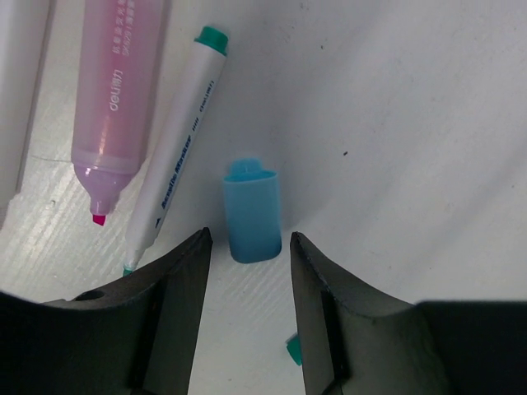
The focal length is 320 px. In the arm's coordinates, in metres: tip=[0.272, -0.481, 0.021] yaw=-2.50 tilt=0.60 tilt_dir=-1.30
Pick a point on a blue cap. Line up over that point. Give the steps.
Blue cap: at (251, 188)
Spot straight below the gripper: (249, 237)
Gap right in the image ≈ -0.002 m
Gap up in the image ≈ 0.028 m
Image right, in the arm's axes = (cos(yaw), sin(yaw)) = (cos(-2.50), sin(-2.50)) = (-0.801, -0.598)
Image up, in the arm's axes = (-sin(yaw), cos(yaw)) = (0.598, -0.801)
Move = gap right × image right + gap up × image up = -0.002 × (-0.801, -0.598) + 0.028 × (0.598, -0.801) = (0.018, -0.021) m
Goal = tip + move = (0.272, -0.481) + (0.018, -0.021) = (0.290, -0.502) m
Length of the move = √(0.018² + (-0.021)²) = 0.028 m
Lined up before moving (within 0.02 m)? 0.028 ≥ 0.02, so no
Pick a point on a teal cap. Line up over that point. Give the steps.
Teal cap: at (211, 37)
Spot straight below the gripper: (249, 237)
Gap right in the image ≈ -0.015 m
Gap up in the image ≈ 0.084 m
Image right, in the arm's axes = (cos(yaw), sin(yaw)) = (cos(-2.50), sin(-2.50)) = (-0.801, -0.598)
Image up, in the arm's axes = (-sin(yaw), cos(yaw)) = (0.598, -0.801)
Move = gap right × image right + gap up × image up = -0.015 × (-0.801, -0.598) + 0.084 × (0.598, -0.801) = (0.062, -0.058) m
Goal = tip + move = (0.272, -0.481) + (0.062, -0.058) = (0.334, -0.539) m
Length of the move = √(0.062² + (-0.058)²) = 0.085 m
Lined up before moving (within 0.02 m)? 0.085 ≥ 0.02, so no
